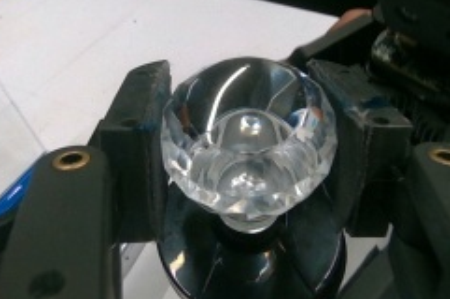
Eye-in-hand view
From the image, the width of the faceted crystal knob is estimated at 40mm.
